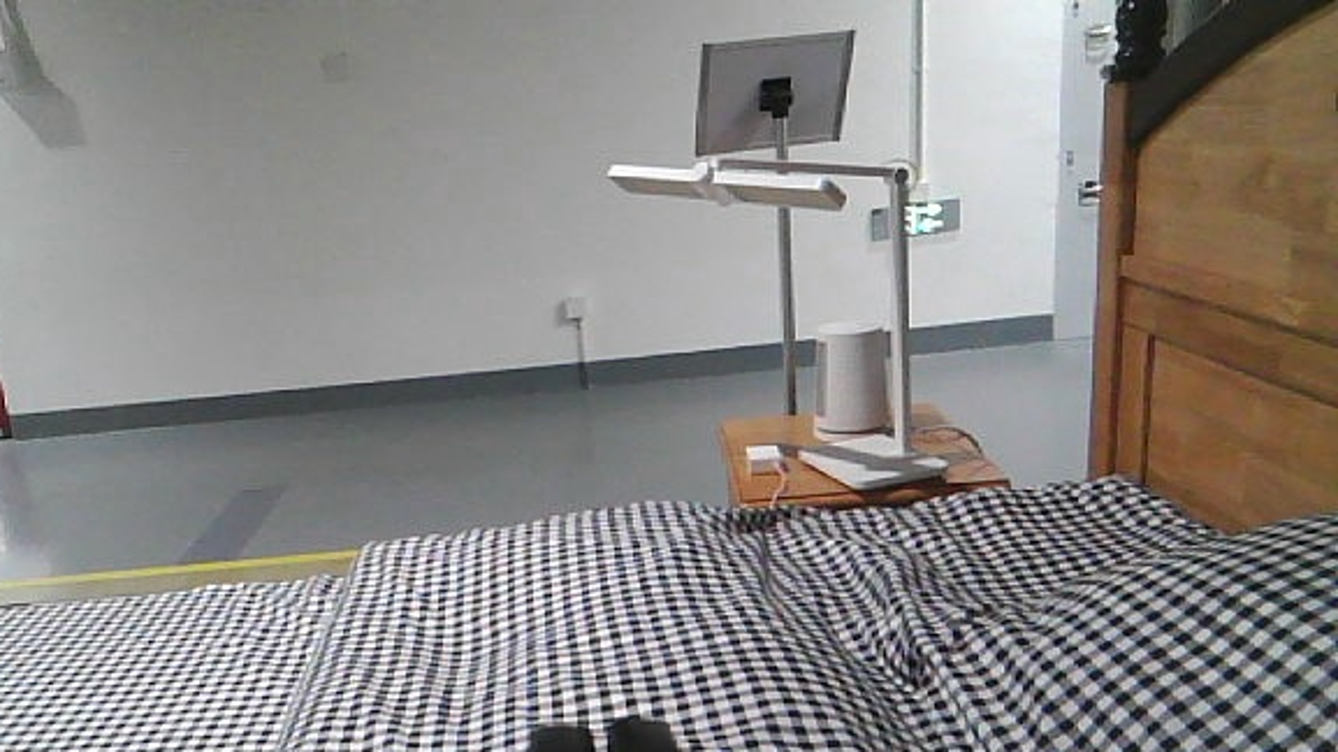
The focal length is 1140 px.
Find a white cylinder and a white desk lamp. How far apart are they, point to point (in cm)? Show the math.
White cylinder: at (852, 379), depth ≈ 191.5 cm
White desk lamp: at (782, 189), depth ≈ 136.8 cm
Gap across the image ≈ 26.1 cm
Depth gap = 191.5 - 136.8 = 54.7 cm
Distance = √(gap across the image² + depth gap²) = √(26.1² + 54.7²) = 60.6 cm
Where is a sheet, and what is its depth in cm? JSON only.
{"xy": [829, 674], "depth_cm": 100.3}
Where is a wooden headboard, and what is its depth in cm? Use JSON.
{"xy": [1223, 305], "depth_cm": 117.4}
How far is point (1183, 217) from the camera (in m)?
1.23
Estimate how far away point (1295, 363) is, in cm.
107.0
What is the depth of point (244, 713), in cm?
120.5
